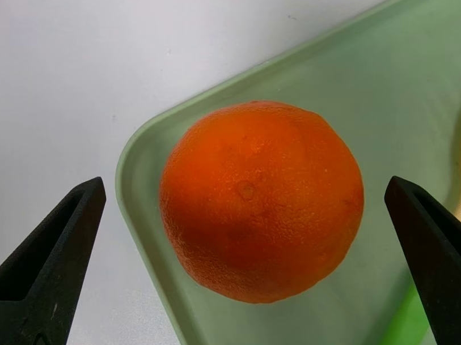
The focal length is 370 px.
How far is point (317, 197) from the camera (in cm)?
10.8
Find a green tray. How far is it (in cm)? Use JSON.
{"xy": [394, 75], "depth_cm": 17.9}
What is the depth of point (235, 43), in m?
0.190
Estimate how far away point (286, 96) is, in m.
0.183
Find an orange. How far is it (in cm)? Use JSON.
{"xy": [261, 186], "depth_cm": 10.6}
